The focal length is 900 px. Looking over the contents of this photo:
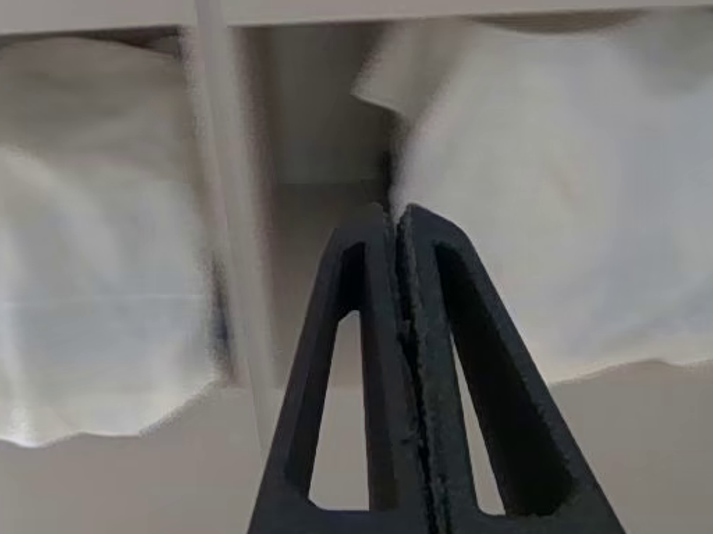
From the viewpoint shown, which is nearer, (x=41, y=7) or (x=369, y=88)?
(x=41, y=7)

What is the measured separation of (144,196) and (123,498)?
0.357 metres

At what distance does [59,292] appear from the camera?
0.864 m

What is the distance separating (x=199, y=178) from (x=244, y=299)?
5.53 inches

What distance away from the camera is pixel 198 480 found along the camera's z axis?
98.0cm

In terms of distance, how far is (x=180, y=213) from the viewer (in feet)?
2.859

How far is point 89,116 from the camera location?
0.868m

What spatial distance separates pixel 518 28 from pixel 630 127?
5.40 inches

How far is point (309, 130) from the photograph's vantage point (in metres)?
1.095

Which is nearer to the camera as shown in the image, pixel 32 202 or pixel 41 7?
pixel 41 7

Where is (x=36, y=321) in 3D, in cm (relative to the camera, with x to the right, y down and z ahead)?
(-31.0, 5.3, 86.6)

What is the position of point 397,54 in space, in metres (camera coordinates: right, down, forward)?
(0.036, -0.195, 0.839)

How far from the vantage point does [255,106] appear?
0.783 meters

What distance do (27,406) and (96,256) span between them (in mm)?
163

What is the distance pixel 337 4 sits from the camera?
24.50 inches

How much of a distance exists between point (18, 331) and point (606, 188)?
0.572 m

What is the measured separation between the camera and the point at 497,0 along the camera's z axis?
2.059 feet

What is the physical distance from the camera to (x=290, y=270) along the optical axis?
100.1 centimetres

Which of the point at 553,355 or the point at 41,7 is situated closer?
the point at 41,7

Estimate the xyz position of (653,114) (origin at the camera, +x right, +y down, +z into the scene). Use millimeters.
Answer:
(259, -134, 809)

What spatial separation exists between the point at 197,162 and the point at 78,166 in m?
0.111
